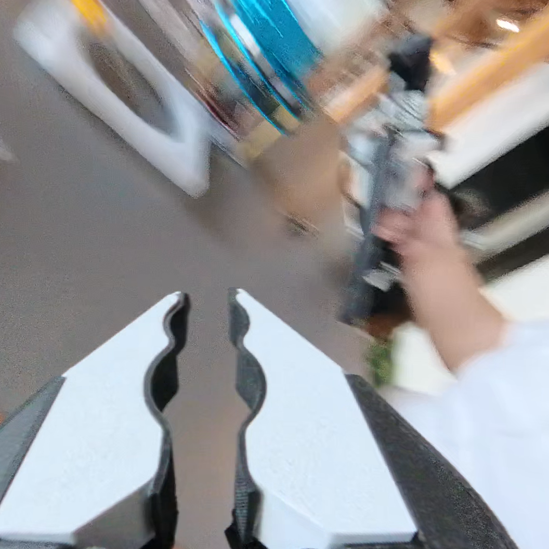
Prompt: Point (531,347) closer than 54 centimetres to the lens? (Y/N)
Response: Y

Prompt: Judging from the image, how far is point (203,52) from point (403,352)?
Response: around 335.4 centimetres

Prompt: Which is further off, point (403,352) or point (50,316)?
Response: point (403,352)

Prompt: Is point (279,465) nearer the camera than point (188,398) is? (Y/N)
Response: Y

Prompt: What's the z-distance of point (203,52) from the camera?
Response: around 48.8 centimetres

Prompt: What's the camera's distance to point (41,117)?
Response: around 20.3 centimetres

Prompt: How much is the distance from point (41,117) to point (50,316)?
Response: around 11.4 centimetres

Prompt: Between point (531,347) and point (188,398), what's the distance?
Response: around 33.7 centimetres

